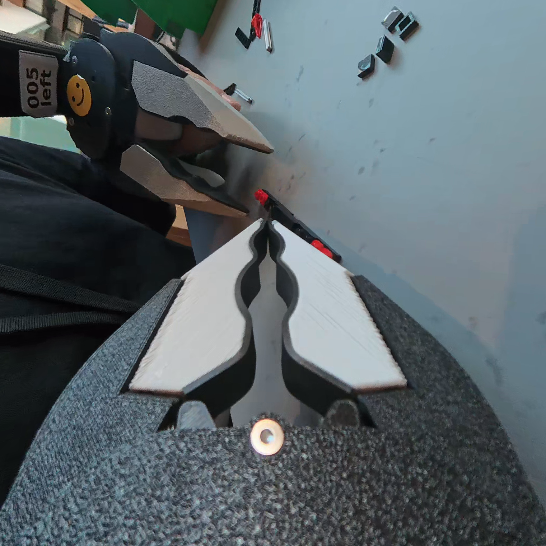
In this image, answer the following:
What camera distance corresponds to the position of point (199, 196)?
0.18 meters

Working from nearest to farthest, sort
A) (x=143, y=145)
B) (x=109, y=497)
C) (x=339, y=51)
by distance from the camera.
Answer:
1. (x=109, y=497)
2. (x=339, y=51)
3. (x=143, y=145)

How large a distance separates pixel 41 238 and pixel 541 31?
1.063ft

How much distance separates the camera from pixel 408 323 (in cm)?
8.1

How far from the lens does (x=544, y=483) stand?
0.249 feet

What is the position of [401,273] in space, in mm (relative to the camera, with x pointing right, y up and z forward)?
(50, 1, 112)

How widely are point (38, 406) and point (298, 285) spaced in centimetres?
21.3

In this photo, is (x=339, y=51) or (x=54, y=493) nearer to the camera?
(x=54, y=493)

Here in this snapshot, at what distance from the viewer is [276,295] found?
0.17 meters

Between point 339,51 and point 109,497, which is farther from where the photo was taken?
point 339,51

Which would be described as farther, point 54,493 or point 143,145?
point 143,145

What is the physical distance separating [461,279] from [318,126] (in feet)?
0.38

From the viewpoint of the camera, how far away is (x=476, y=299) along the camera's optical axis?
0.09 meters

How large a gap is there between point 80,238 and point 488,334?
31.2 cm

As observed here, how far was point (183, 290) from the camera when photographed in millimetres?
91

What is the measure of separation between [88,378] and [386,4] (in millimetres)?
198

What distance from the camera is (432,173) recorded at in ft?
0.35

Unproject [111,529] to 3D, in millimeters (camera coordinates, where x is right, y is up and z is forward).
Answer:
(-23, -36, 44)

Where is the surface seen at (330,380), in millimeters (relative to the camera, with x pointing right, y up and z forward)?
(13, -24, 68)

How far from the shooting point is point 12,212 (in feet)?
0.79

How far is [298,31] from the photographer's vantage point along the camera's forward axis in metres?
0.20

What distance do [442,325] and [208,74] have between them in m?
0.40

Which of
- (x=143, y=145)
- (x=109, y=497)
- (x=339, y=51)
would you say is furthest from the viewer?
(x=143, y=145)
